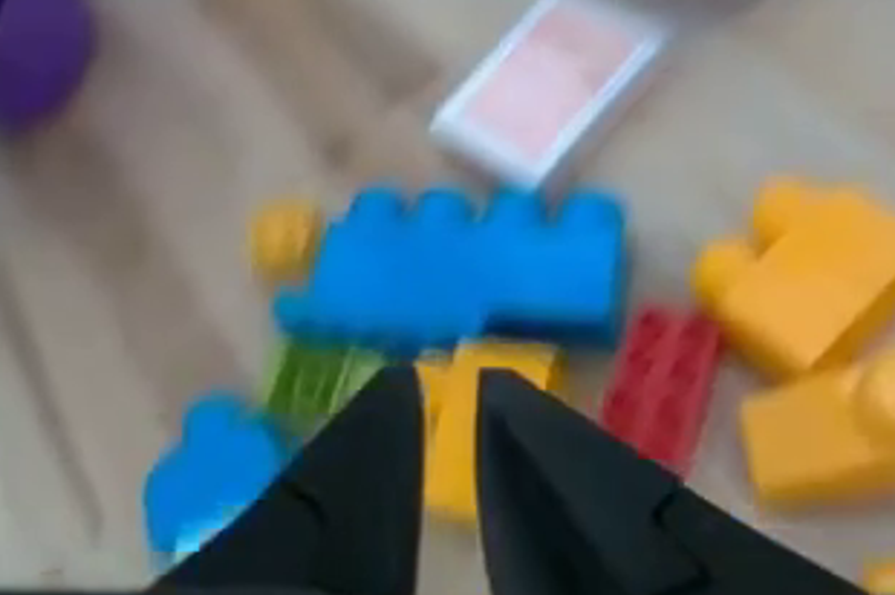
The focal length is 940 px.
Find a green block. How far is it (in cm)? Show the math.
Position in the image: (319, 374)
Edges: (273, 415), (340, 347)
Size in pixels = √((340 - 273)² + (415 - 347)²) = 95 px
True size ≈ 4.0 cm
Depth = focal length · true size / size in pixels = 940 · 4.0 / 95 = 39.6 cm
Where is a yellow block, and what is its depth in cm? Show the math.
Position in the image: (806, 287)
Edges: (738, 348), (876, 204)
Size in pixels = √((876 - 738)² + (348 - 204)²) = 199 px
True size ≈ 6.8 cm
Depth = focal length · true size / size in pixels = 940 · 6.8 / 199 = 32.1 cm
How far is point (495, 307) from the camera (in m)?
0.365
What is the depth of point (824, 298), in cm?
31.6
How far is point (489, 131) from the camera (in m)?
0.420
